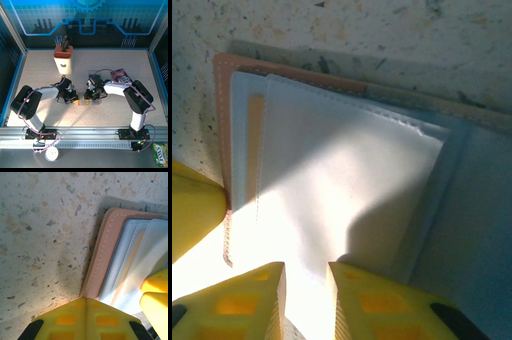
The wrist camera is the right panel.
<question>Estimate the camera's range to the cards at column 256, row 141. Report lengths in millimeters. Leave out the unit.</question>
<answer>97</answer>
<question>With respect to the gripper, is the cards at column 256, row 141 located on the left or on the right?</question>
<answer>left</answer>
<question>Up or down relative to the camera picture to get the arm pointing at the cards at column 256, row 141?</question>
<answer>up</answer>
